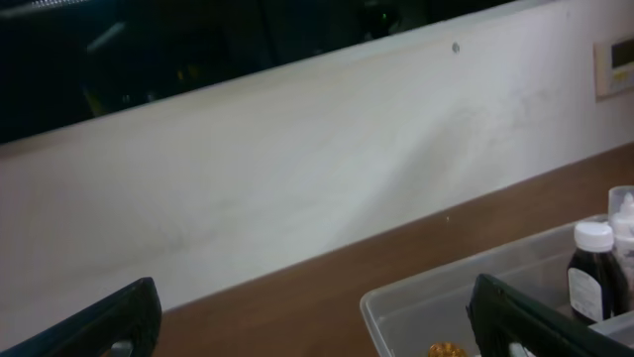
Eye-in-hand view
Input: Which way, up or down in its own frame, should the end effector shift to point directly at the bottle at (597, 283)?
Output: down
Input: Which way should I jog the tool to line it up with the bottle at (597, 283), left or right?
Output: right
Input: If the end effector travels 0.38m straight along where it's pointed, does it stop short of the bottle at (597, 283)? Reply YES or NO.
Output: NO
